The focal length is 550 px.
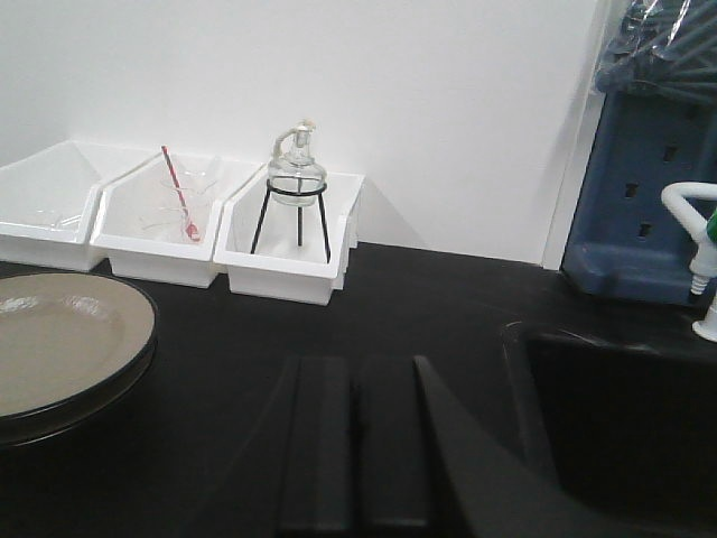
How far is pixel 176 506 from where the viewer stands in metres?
0.433

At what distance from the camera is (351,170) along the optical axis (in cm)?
86.3

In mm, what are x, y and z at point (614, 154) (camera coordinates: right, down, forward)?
(352, -136, 767)

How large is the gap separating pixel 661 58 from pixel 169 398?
0.659 metres

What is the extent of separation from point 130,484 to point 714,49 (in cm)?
76.2

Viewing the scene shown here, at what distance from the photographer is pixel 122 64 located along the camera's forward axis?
84.0cm

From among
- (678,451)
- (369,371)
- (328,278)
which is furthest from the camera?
(678,451)

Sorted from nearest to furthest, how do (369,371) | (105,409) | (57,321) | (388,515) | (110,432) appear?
(388,515) < (369,371) < (105,409) < (110,432) < (57,321)

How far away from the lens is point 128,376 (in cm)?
47.5

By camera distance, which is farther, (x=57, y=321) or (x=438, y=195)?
(x=438, y=195)

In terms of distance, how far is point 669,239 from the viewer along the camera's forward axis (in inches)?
31.83

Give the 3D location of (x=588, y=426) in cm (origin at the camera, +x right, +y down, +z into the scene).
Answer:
(29.9, 22.5, 72.6)

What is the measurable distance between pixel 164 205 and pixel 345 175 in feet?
0.897

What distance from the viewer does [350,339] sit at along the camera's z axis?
0.654 m

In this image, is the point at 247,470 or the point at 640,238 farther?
the point at 640,238

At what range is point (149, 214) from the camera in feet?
2.596

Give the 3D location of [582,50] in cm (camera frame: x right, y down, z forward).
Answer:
(30.1, -27.1, 75.2)

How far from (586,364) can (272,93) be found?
0.571 metres

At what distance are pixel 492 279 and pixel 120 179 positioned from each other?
21.23 inches

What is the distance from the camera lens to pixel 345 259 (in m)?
0.737

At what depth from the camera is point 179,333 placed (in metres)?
0.637

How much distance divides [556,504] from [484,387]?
0.547 meters
